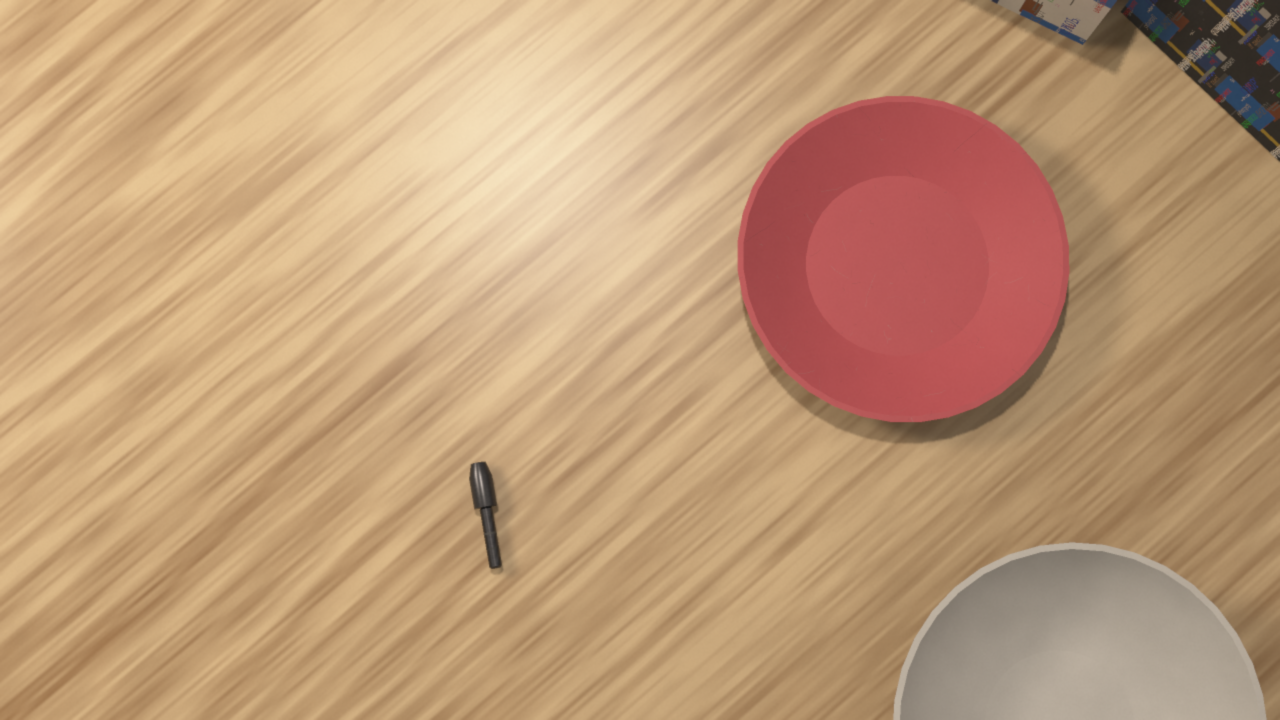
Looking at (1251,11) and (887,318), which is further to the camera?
(887,318)

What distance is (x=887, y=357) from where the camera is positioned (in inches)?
36.14

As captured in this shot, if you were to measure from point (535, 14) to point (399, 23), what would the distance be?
0.069 meters

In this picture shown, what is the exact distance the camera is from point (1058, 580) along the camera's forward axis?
885 mm

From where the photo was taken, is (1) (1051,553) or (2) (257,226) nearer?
(1) (1051,553)

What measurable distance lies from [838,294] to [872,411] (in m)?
0.065

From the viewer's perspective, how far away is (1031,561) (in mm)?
870

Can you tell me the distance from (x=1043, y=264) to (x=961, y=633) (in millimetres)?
183

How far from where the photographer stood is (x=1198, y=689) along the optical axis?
882 mm

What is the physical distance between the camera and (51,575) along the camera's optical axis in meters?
0.907

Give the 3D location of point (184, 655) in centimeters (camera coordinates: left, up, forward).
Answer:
(22.0, -14.3, 90.2)

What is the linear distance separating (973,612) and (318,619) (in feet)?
1.029

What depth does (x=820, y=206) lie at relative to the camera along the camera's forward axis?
92.8 cm

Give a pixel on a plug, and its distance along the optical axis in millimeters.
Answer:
(485, 506), 902 millimeters

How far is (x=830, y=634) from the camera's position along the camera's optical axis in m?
0.904

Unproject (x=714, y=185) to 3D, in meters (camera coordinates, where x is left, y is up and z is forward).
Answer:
(-0.037, 0.087, 0.935)

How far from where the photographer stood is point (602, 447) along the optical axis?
36.07 inches
